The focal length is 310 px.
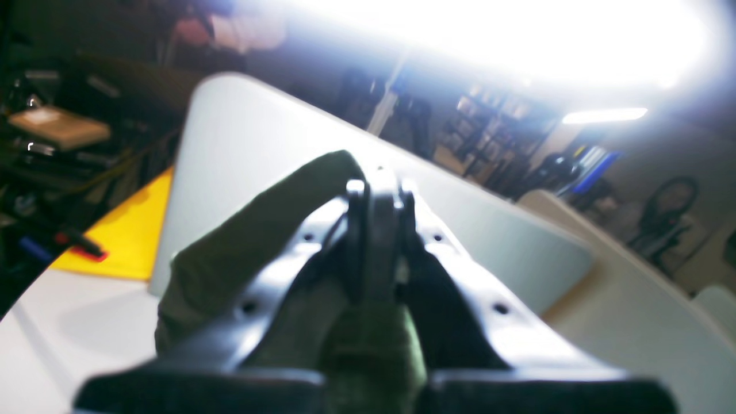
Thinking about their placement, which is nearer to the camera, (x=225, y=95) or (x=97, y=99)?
(x=225, y=95)

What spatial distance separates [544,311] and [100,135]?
1021mm

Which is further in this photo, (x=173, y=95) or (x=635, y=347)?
(x=173, y=95)

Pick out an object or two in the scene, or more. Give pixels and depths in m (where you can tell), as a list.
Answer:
- t-shirt (241, 253)
- table (258, 131): 0.420 m

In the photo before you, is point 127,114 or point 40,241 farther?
point 127,114

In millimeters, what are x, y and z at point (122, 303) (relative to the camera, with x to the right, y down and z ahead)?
(-441, 163, 541)

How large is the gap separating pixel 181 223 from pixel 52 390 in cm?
26.6

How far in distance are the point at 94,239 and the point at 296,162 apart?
1.576 feet

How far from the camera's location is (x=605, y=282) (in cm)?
64.5

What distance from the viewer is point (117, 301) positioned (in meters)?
0.539

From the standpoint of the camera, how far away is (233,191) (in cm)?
46.4

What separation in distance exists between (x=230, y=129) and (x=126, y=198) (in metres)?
0.512

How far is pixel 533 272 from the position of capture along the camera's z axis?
0.569 metres

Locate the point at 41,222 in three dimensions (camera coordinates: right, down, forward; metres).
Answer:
(-0.613, 0.023, 0.564)

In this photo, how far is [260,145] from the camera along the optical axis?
1.407 feet

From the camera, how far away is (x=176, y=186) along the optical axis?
0.460 meters

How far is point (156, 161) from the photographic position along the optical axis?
0.812 meters

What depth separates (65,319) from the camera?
0.482 m
